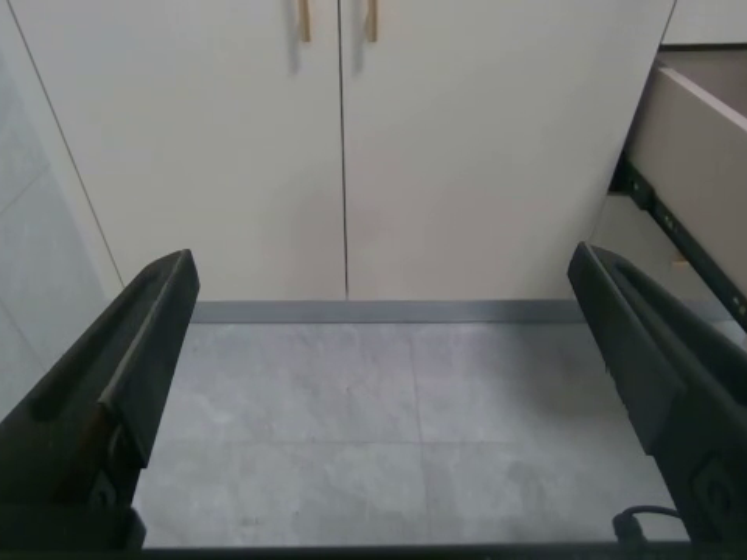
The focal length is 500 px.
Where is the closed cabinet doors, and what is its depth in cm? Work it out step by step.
Location: (318, 140)
Opposite edges: (69, 150), (341, 150)
Apparent size = 341 - 69 = 272 px
True size ~ 40.5 cm
Depth = focal length * true size / apparent size = 500 * 40.5 / 272 = 74.4 cm
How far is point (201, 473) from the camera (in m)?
0.795
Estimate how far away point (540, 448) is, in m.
0.835
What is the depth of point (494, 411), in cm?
89.0
